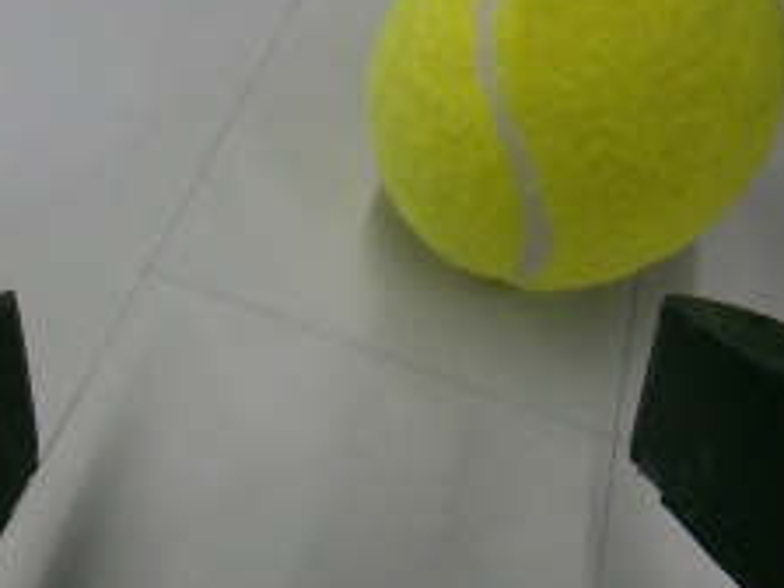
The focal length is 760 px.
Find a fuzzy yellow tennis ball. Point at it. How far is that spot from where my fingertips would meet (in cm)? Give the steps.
Where the fingertips would meet: at (320, 369), depth ≈ 10.8 cm
Fuzzy yellow tennis ball: at (579, 99), depth ≈ 10.5 cm
Forward = object depth - fingertip depth = 10.5 - 10.8 = -0.3 cm
Right of the fingertips ≈ 3.6 cm
Down from the fingertips ≈ -3.7 cm
Straight-line distance = √(forward² + right² + down²) = √((-0.3)² + 3.6² + (-3.7)²) = 5.2 cm
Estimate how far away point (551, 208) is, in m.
0.114
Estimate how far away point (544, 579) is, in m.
0.125
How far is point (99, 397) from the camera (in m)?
0.131
